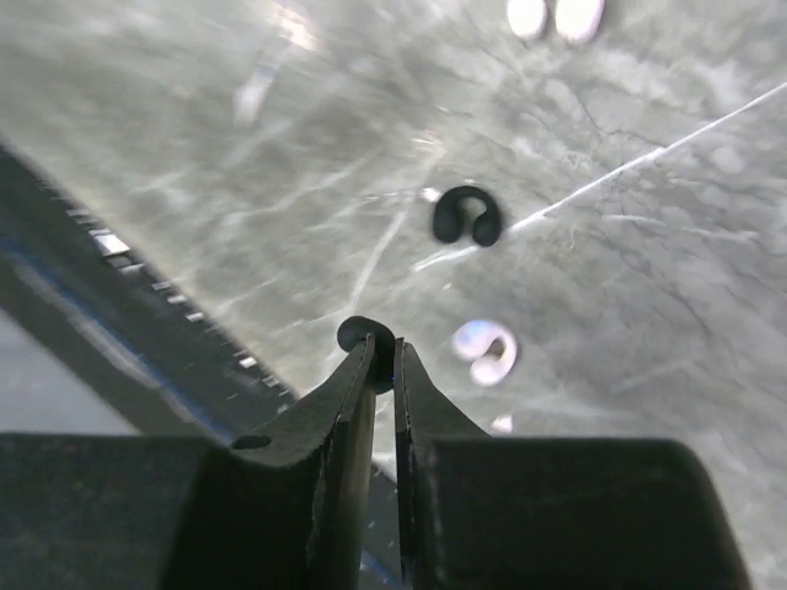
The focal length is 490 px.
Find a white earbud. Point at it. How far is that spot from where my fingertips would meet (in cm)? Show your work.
Where the fingertips would meet: pixel (385, 352), depth ≈ 14.9 cm
White earbud: pixel (486, 350), depth ≈ 20.0 cm
Forward = object depth - fingertip depth = 20.0 - 14.9 = 5.1 cm
Right of the fingertips ≈ 4.0 cm
Down from the fingertips ≈ 0.6 cm
Straight-line distance = √(forward² + right² + down²) = √(5.1² + 4.0² + 0.6²) = 6.5 cm
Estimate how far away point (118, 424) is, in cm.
32.3
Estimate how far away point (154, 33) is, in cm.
20.6
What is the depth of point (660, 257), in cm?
16.9
